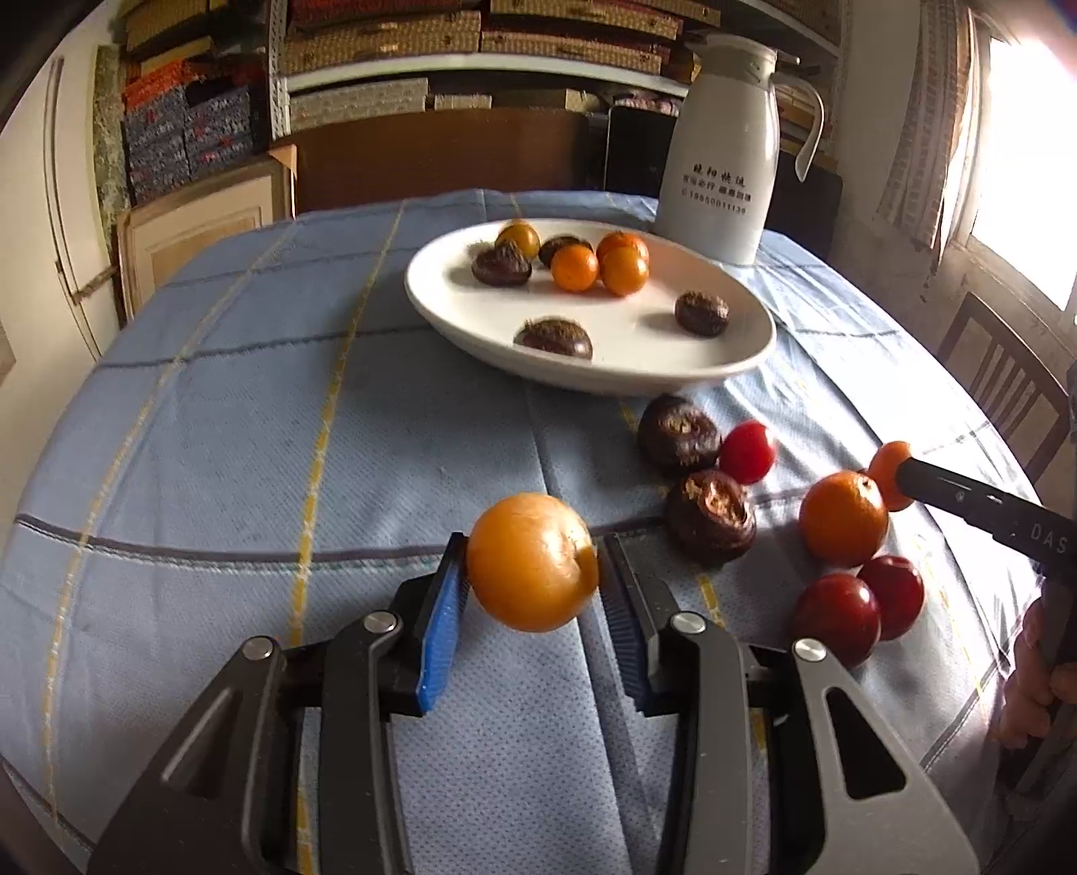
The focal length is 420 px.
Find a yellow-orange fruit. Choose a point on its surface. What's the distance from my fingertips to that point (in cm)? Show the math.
Where the fingertips would meet: pixel (532, 551), depth ≈ 13.1 cm
Yellow-orange fruit: pixel (532, 563), depth ≈ 10.0 cm
Forward = object depth − fingertip depth = 10.0 − 13.1 = -3.1 cm
Right of the fingertips ≈ 0.0 cm
Down from the fingertips ≈ -0.5 cm
Straight-line distance = √(forward² + right² + down²) = √((-3.1)² + 0.0² + (-0.5)²) = 3.1 cm
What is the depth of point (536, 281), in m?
0.311
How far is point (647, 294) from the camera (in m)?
0.311
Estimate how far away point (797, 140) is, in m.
0.956
